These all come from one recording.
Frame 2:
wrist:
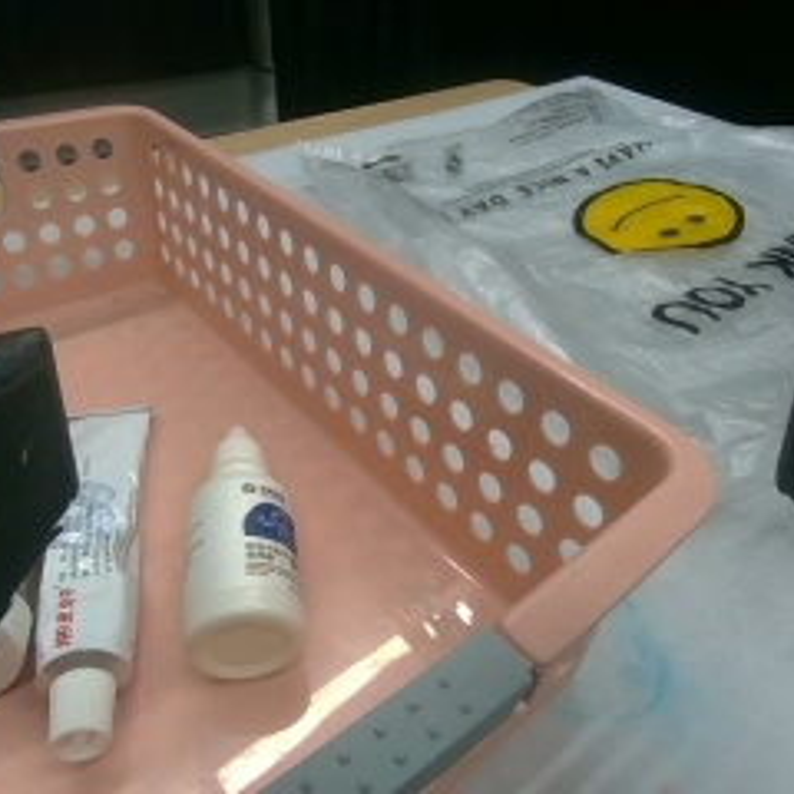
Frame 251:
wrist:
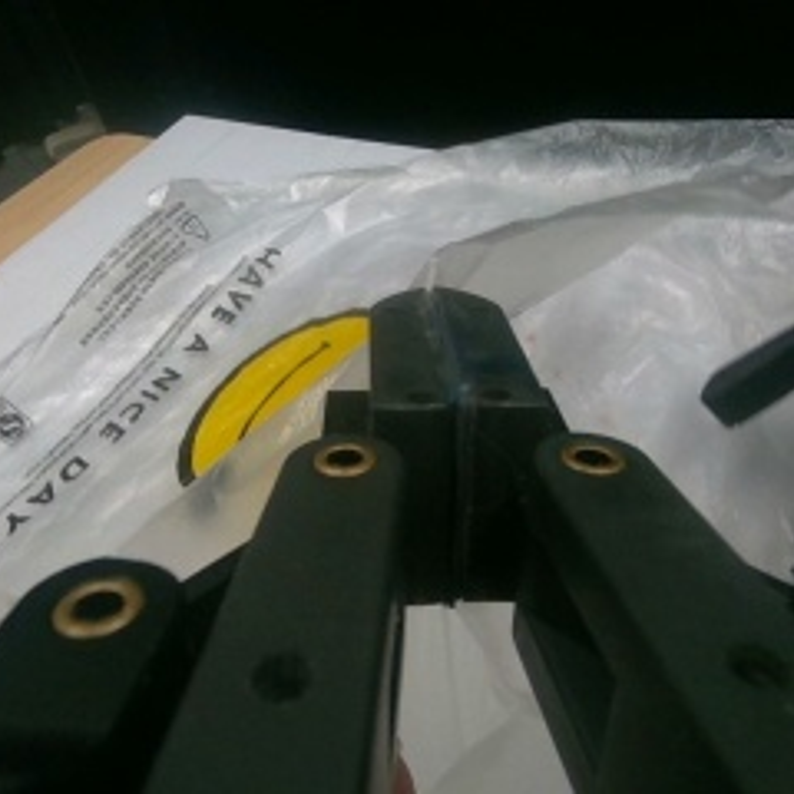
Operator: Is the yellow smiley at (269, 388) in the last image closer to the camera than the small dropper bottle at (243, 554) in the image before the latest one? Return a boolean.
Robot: false
